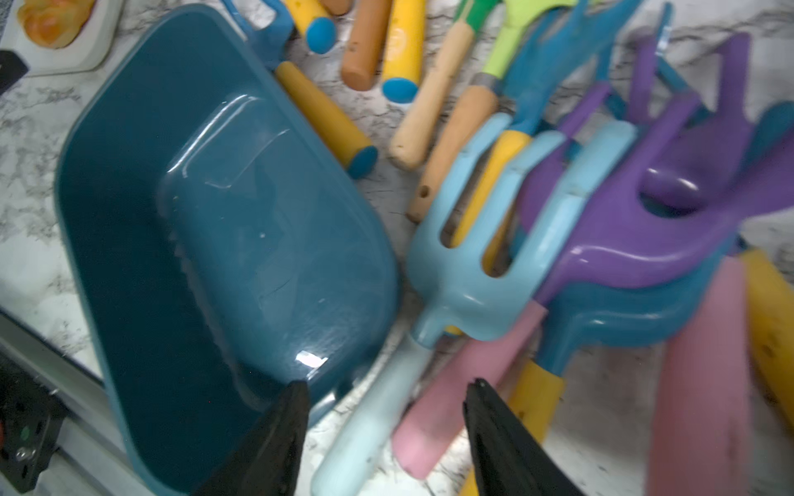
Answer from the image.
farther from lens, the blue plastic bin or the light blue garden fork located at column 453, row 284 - the blue plastic bin
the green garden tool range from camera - 15.9 centimetres
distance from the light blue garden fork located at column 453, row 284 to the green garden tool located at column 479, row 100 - 9.9 centimetres
